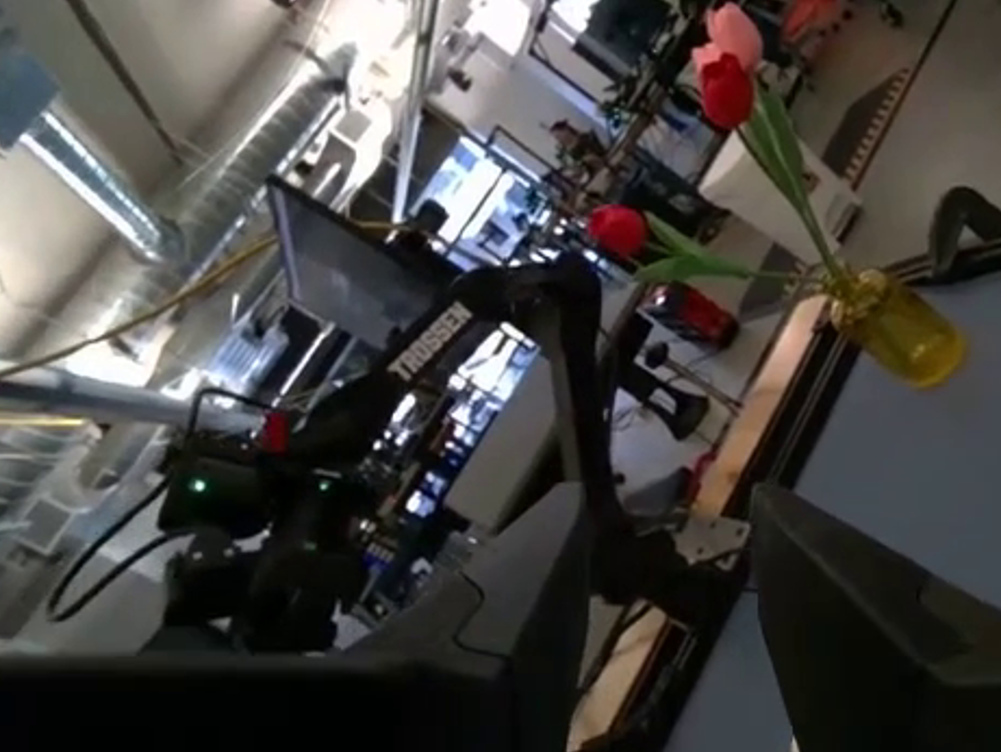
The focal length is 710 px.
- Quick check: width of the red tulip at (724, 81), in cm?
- 3 cm.
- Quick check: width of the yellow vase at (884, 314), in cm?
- 6 cm.
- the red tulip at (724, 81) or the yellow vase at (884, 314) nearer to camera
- The red tulip.
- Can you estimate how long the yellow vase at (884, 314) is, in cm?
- 11 cm.
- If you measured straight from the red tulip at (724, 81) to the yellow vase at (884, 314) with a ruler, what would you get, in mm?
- 235 mm.
